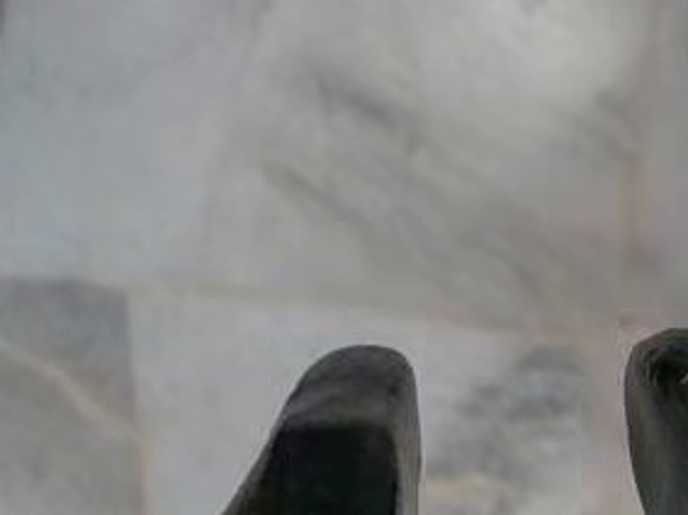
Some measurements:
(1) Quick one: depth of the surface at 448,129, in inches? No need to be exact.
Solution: 31
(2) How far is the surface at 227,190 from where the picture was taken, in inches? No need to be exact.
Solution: 31
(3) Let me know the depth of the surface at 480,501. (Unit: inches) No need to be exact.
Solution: 27
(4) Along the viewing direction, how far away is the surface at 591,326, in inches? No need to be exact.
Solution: 29
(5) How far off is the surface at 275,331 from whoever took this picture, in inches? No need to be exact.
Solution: 29
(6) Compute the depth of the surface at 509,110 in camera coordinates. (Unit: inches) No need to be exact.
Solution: 31
